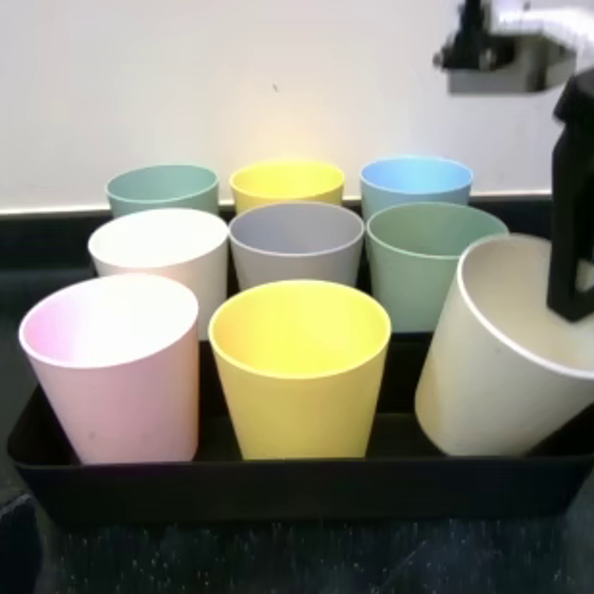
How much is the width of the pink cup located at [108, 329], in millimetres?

My estimate is 67 millimetres.

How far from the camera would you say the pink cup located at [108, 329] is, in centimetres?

The depth is 30 centimetres.

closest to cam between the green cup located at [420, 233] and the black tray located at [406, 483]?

Pretty sure it's the black tray.

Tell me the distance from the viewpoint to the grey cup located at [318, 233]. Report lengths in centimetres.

Looks like 37 centimetres.

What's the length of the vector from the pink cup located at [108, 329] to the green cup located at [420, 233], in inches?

Roughly 7 inches.

